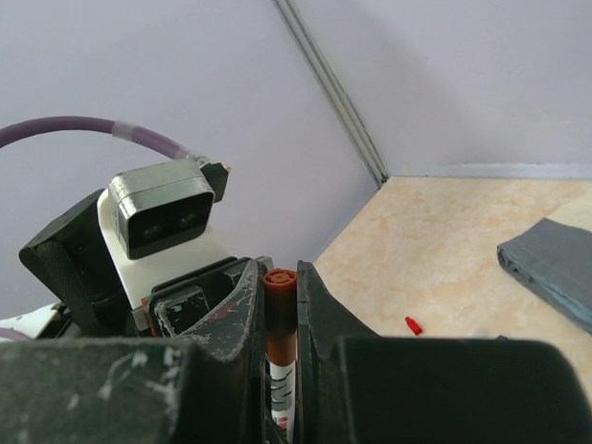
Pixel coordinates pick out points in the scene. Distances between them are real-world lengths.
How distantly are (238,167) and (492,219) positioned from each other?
51.1cm

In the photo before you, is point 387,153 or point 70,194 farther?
point 387,153

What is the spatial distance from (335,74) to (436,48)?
0.902 feet

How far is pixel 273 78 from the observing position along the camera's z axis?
0.836 meters

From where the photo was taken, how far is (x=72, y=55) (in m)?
0.629

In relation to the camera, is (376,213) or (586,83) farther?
(376,213)

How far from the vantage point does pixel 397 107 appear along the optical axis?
2.756 feet

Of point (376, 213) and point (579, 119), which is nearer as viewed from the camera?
point (579, 119)

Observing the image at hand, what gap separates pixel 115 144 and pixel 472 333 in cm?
66.8

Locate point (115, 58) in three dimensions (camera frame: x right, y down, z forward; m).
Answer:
(-0.322, -0.291, 0.664)

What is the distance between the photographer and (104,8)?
646mm

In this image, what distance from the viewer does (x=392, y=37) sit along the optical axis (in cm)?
72.3

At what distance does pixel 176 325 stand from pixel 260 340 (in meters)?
0.086

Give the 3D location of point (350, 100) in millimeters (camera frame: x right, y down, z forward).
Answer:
(133, -299, 925)

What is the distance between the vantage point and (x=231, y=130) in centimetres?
79.7

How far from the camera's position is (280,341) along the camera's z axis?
0.133 metres

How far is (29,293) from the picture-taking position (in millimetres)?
638

